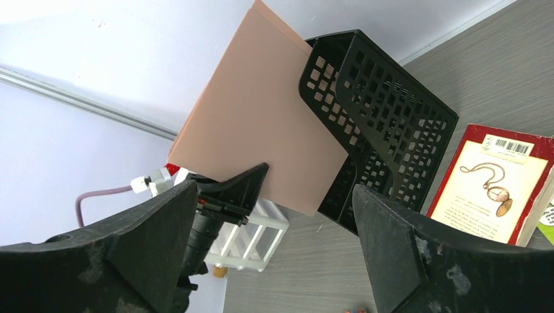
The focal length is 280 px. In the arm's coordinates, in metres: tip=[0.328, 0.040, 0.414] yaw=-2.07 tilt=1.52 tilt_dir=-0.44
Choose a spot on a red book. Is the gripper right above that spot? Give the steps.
Red book: pixel (495, 193)
Where the gripper would land: (528, 284)
Offset right in the picture: about 0.021 m (measured in the arm's xy plane; from this camera angle, the point appears left of the landing spot)
Offset up in the picture: about 0.106 m
Picture right, in the arm's axes = (cos(yaw), sin(yaw)) = (cos(-2.07), sin(-2.07)) = (-0.479, -0.878)
Picture up, in the arm's axes = (-sin(yaw), cos(yaw)) = (0.878, -0.479)
Move = offset right * picture right + offset up * picture up = 0.021 * (-0.479, -0.878) + 0.106 * (0.878, -0.479) = (0.083, -0.069) m
New position = tip + move = (0.328, 0.040) + (0.083, -0.069) = (0.411, -0.029) m
Distance to move = sqrt(0.083^2 + (-0.069)^2) = 0.108 m
Lined up (within 0.02 m)? 0.108 >= 0.02, so no
